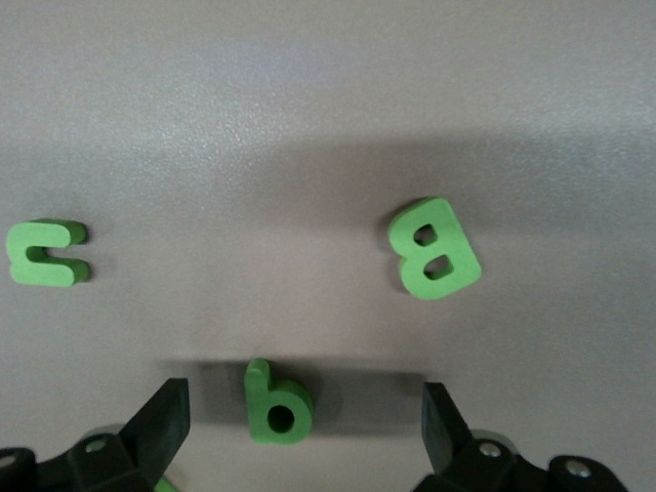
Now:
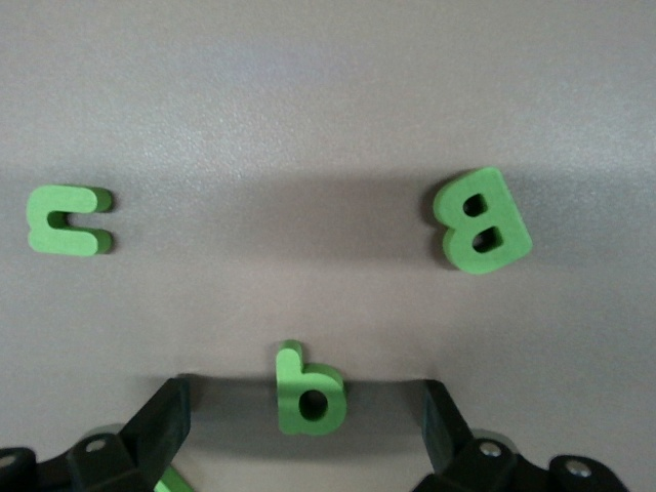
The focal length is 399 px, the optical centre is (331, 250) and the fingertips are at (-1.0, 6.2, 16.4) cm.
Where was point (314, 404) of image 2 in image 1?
[282, 417]
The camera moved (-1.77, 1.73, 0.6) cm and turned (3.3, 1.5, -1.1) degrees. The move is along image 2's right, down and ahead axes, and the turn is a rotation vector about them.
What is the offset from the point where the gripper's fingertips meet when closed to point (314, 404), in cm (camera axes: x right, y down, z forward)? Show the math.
Same point in image 1: (282, 417)
Lens distortion: small
Corrected for the turn = (282, 417) rotated by (-3.3, -1.5, 1.1) degrees = (266, 444)
Disparity in x = 266 - 314 = -48 px
Pixels from centre = 266 - 331 = -65 px
Depth = (focal length × move right - pixels from centre × move ahead) / disparity = (399 × (-1.77) - (-65) × 0.6) / (-48) = (-706.23 - (-39)) / (-48) = -667.23 / (-48) = 13.9 cm
Right of the camera = (x - centre x) × depth / focal length = (314 - 331) × 13.9 / 399 = -0.6 cm
Down from the camera = (y - centre y) × depth / focal length = (404 - 250) × 13.9 / 399 = 5.4 cm
From the fingertips = (right, down, depth) - fingertips = (-0.6, 5.4, 13.9) - (-1.0, 6.2, 16.4) = (0.4, -0.8, -2.5) cm
Between the fingers? maybe
